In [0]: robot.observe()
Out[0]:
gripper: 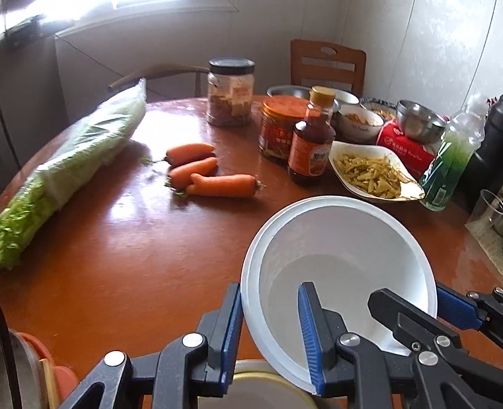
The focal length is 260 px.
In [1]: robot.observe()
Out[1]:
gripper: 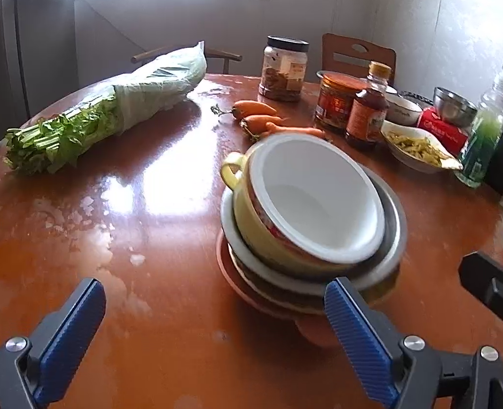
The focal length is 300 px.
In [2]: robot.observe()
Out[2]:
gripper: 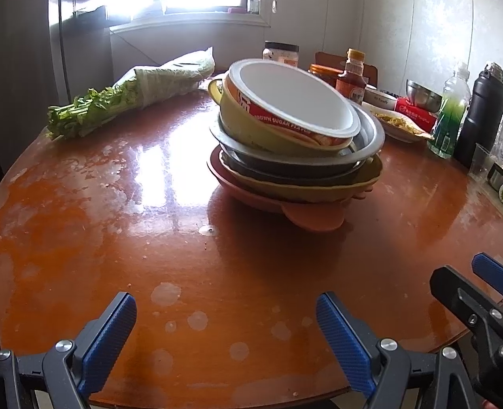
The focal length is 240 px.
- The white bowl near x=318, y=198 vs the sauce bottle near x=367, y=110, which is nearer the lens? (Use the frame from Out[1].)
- the white bowl
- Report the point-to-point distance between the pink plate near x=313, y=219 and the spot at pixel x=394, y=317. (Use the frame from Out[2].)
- 0.090 metres
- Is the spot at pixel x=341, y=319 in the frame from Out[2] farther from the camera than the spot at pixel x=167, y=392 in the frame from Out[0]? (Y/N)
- Y
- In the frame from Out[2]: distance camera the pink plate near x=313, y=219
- 0.155 metres
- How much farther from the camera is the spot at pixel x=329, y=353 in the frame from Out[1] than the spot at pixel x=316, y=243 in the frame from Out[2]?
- 0.028 metres
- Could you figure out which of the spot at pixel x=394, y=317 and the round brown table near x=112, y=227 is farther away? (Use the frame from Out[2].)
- the round brown table near x=112, y=227
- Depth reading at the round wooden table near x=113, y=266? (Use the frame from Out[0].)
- 0.280 metres
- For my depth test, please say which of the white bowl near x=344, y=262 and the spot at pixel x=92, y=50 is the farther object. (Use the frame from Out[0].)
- the spot at pixel x=92, y=50
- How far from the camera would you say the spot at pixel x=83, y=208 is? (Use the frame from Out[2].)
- 0.180 metres
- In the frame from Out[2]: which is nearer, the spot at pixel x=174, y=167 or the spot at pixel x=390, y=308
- the spot at pixel x=390, y=308
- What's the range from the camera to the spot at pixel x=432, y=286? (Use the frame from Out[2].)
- 0.150 metres
